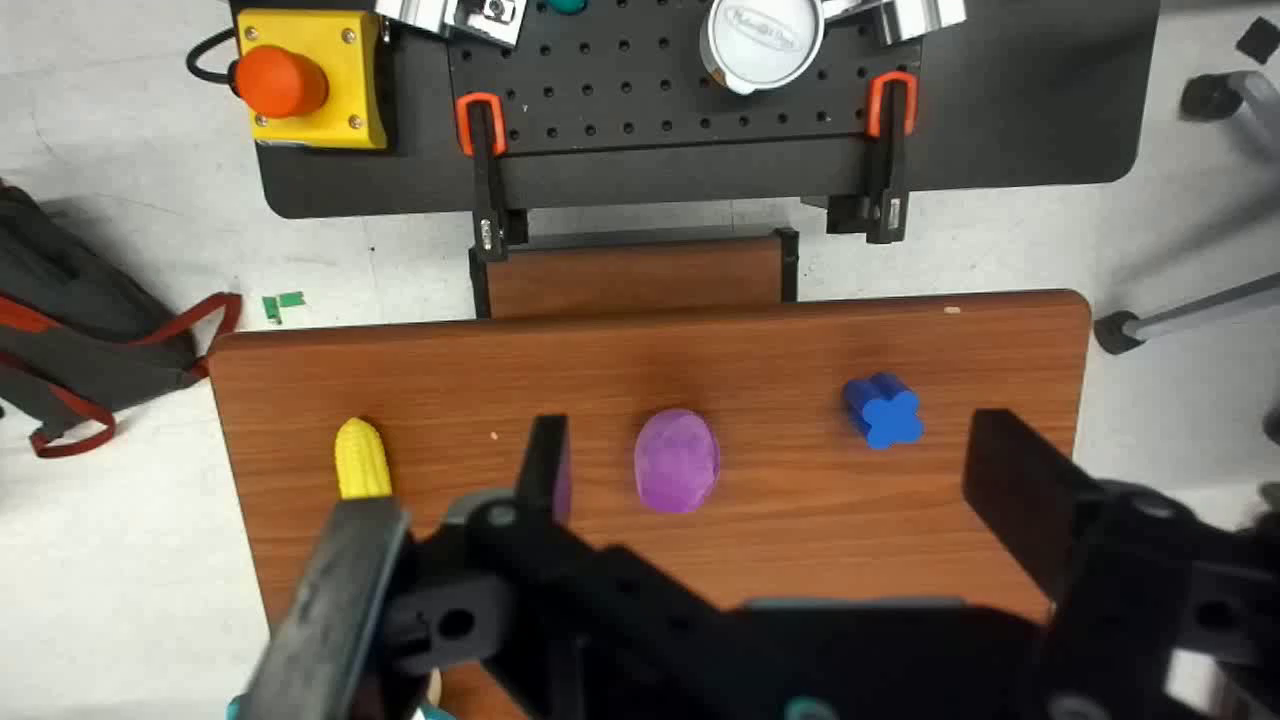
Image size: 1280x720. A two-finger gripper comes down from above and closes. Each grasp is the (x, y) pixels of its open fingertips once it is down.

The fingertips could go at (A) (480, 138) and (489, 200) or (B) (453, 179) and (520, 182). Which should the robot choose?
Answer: B

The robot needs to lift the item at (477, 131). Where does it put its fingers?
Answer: [[460, 180], [512, 177]]

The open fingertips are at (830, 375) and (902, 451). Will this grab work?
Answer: Yes

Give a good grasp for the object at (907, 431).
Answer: [[841, 455], [908, 345]]

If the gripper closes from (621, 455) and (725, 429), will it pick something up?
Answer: Yes

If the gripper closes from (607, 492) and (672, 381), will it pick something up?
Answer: No

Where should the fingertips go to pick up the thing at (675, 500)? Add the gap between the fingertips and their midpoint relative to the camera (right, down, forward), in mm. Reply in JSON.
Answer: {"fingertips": [[620, 462], [732, 449]], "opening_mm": 74, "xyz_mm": [22, 62, 481]}

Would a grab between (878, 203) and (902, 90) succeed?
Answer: No

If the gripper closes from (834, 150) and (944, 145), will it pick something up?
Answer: Yes

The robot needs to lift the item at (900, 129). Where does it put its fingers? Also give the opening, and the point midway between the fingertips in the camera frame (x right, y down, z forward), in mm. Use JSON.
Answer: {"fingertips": [[851, 144], [925, 140]], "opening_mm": 46, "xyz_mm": [152, -135, 453]}

